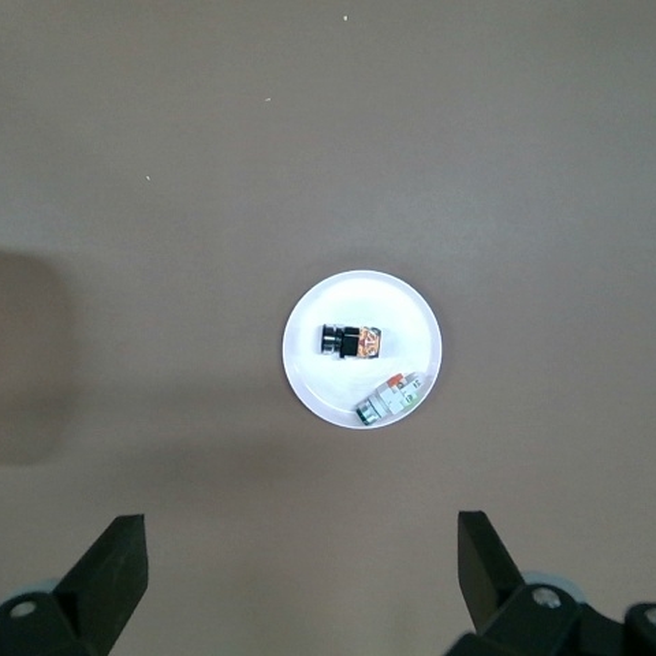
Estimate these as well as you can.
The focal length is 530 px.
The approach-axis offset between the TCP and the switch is forty-four centimetres.
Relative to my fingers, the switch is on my right.
